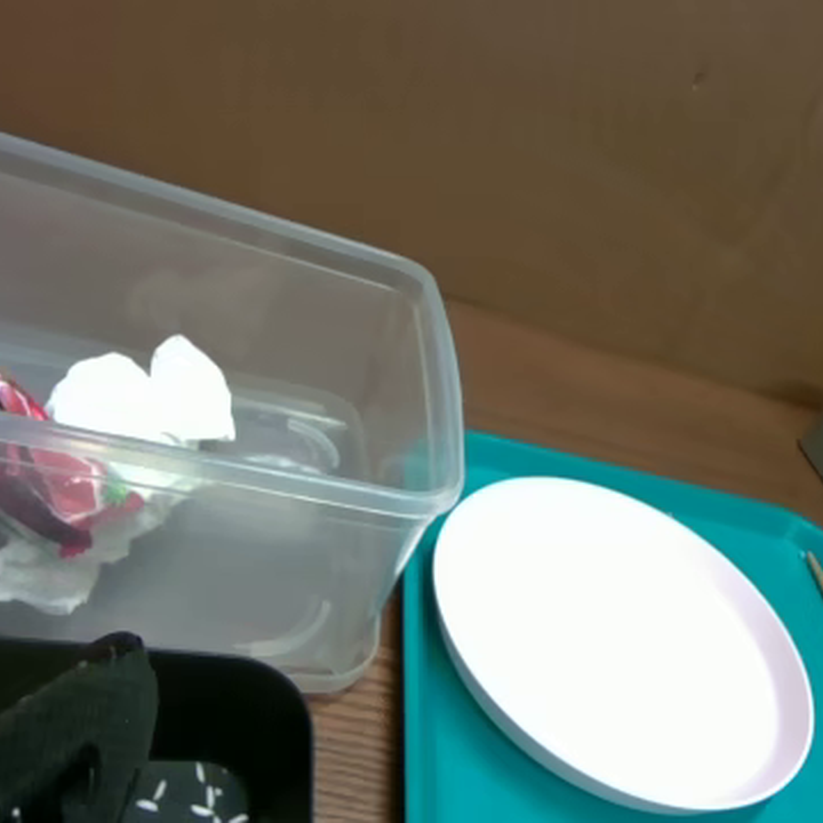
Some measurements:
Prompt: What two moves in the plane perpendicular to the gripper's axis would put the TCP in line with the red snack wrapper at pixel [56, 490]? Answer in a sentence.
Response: Move the gripper 12.4 cm left and 3.5 cm down.

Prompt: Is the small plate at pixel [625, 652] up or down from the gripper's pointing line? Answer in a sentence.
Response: For pointing at the small plate at pixel [625, 652], the required vertical shift in the end effector's frame is down.

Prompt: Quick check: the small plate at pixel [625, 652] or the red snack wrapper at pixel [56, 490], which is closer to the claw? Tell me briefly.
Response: Should be the red snack wrapper.

